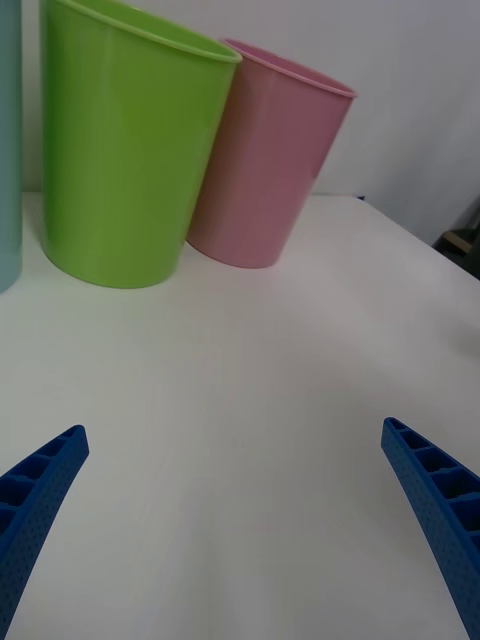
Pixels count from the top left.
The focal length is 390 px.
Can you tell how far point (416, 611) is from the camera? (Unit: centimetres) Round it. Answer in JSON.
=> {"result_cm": 24}
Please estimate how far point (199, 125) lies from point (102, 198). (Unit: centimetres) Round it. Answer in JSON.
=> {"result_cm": 10}
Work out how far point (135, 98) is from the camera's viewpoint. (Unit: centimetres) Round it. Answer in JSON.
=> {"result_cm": 29}
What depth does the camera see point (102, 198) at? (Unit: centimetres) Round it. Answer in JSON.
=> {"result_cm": 34}
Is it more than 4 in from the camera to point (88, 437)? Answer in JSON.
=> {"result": true}
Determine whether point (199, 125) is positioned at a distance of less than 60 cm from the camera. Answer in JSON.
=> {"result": true}
